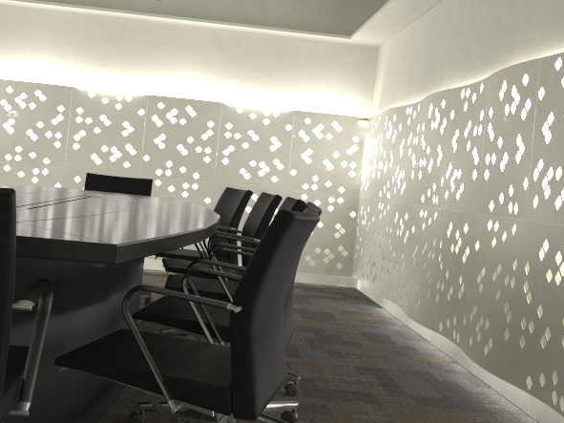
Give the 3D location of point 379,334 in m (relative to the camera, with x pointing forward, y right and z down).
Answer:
(4.90, 0.56, 0.70)

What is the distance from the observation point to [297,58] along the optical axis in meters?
6.98

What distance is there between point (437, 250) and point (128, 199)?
5.45ft

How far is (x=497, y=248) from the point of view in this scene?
370 centimetres

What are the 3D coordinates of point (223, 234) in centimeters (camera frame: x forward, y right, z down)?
(380, -26, 10)

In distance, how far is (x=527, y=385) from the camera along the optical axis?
327 cm

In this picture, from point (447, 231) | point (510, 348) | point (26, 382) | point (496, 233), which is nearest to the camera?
point (26, 382)

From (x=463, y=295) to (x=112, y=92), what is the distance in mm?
3722

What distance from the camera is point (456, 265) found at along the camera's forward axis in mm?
4201

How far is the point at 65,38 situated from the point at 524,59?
167 inches

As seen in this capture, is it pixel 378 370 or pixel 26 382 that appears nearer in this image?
pixel 26 382

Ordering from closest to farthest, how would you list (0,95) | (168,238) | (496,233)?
(168,238) < (496,233) < (0,95)

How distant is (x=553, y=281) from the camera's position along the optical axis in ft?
10.0

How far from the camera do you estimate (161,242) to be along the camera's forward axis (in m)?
2.02

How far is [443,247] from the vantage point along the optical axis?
4.45m

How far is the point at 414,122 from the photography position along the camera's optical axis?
536 centimetres

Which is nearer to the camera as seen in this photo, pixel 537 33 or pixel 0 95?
pixel 537 33

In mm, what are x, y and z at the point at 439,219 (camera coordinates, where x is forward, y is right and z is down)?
(4590, 851, 40)

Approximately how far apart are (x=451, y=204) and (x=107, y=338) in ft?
8.48

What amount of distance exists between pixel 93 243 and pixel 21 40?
18.2 ft

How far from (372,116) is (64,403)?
5049mm

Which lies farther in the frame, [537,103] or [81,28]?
[81,28]

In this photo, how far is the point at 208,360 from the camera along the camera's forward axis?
1.99 meters
